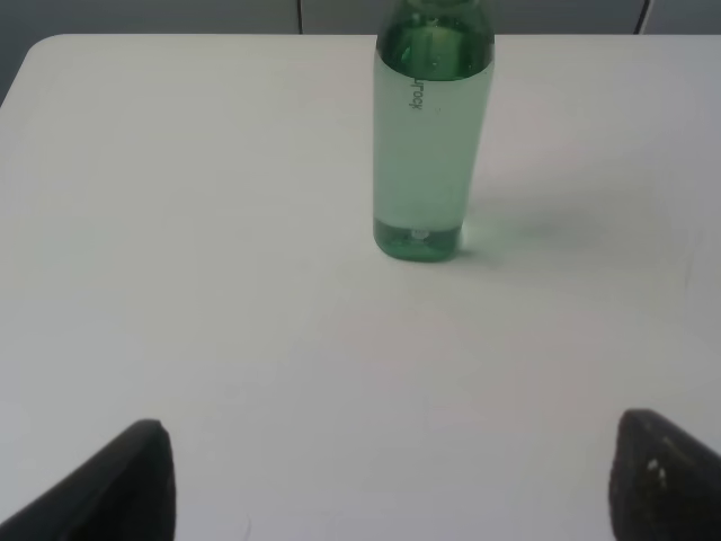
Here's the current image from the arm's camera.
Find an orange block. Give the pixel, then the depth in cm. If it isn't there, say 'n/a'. n/a
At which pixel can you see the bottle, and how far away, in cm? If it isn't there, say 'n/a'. (428, 158), 38.5 centimetres
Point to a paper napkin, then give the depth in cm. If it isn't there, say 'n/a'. n/a
